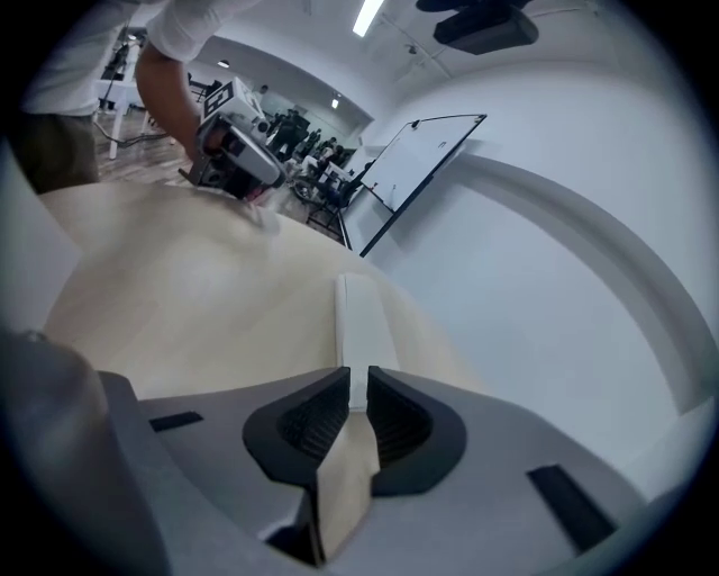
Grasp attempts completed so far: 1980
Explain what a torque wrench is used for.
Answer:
A torque wrench is used to tighten nuts and bolts to a specific torque.
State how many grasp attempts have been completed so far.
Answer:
1980 grasp attempts have been completed so far.
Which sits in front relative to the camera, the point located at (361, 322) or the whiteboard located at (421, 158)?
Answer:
the point located at (361, 322)
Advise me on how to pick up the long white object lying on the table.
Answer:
Grip its sides gently and lift slowly.
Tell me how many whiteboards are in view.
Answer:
There is one whiteboard in view.
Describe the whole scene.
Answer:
A gripper with dark jaws faces a pale wooden tabletop with a long white object on it. On the left, a person in a white top holds another device over the table. Behind them are a whiteboard, white walls and a cluttered room with a wooden floor.
